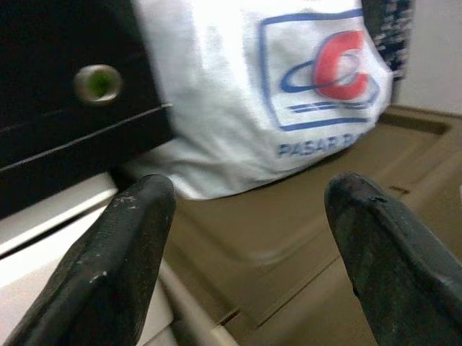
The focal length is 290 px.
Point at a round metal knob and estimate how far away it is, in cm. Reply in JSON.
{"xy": [96, 82], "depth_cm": 19.8}
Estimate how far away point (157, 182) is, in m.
0.088
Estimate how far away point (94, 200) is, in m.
0.241
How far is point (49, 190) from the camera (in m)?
0.206
